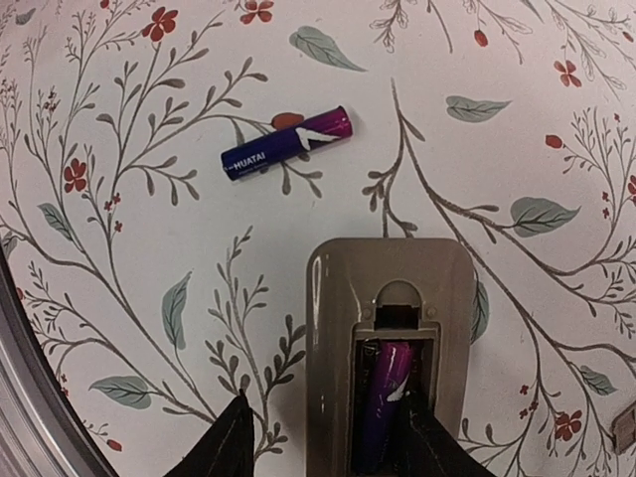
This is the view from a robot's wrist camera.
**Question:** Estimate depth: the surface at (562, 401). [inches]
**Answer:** about 3.9 in

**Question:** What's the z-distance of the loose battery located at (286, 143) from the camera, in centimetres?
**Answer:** about 10.3 cm

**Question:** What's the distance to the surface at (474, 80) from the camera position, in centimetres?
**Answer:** about 10.8 cm

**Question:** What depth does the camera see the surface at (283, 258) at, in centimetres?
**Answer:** about 11.0 cm

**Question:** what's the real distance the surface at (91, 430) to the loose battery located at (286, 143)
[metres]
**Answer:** about 0.152 m

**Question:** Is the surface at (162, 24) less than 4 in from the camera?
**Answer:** no

